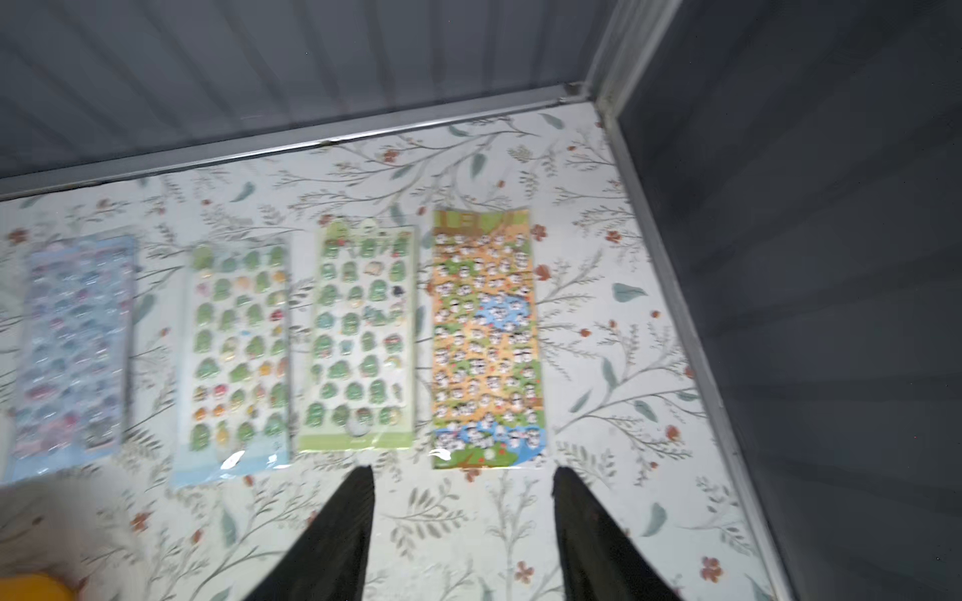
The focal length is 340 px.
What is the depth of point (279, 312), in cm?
31.1
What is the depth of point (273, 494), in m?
0.274
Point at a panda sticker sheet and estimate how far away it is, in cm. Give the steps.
Location: (486, 372)
Endpoints: (433, 339), (536, 339)
Apparent span = 536 − 433 = 103 px
Real span ≈ 9.5 cm
Depth = focal length × real span ÷ apparent span = 340 × 9.5 ÷ 103 = 31.4 cm
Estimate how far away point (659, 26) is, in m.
0.315
